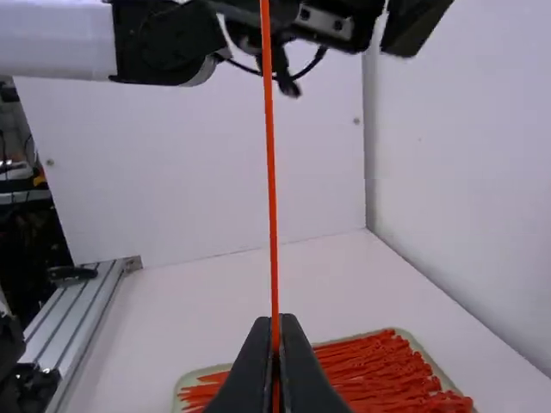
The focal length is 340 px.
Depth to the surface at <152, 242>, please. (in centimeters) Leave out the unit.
86.1
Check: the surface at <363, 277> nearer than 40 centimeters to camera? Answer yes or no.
No.
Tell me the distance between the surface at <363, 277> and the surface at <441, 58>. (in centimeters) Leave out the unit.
45.4
